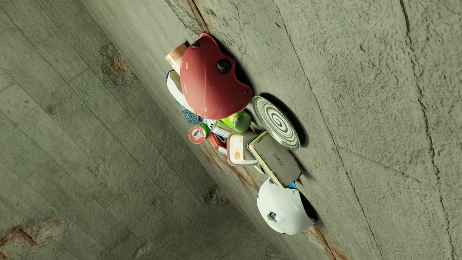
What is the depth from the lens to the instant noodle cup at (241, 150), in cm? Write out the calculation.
Edge pixels: (242, 132), (242, 166)
Physical size across the line of sight ≈ 10.9 cm
Size in the image = 166 − 132 = 34 px
Focal length ≈ 330 px
Distance from the camera = focal length × physical size ÷ size in the image = 330 × 10.9 ÷ 34 = 105.8 cm
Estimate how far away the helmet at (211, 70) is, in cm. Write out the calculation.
Edge pixels: (200, 34), (244, 109)
Physical size across the line of sight ≈ 23.9 cm
Size in the image = √((244 − 200)² + (109 − 34)²) = 87 px
Distance from the camera = focal length × physical size ÷ size in the image = 330 × 23.9 ÷ 87 = 90.7 cm
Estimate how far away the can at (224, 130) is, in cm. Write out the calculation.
Edge pixels: (213, 121), (230, 133)
Physical size across the line of sight ≈ 7.2 cm
Size in the image = √((230 − 213)² + (133 − 121)²) = 21 px
Distance from the camera = focal length × physical size ÷ size in the image = 330 × 7.2 ÷ 21 = 113.1 cm
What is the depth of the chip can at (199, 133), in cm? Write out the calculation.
Edge pixels: (191, 141), (207, 125)
Physical size across the line of sight ≈ 9.4 cm
Size in the image = √((207 − 191)² + (141 − 125)²) = 23 px
Distance from the camera = focal length × physical size ÷ size in the image = 330 × 9.4 ÷ 23 = 134.9 cm
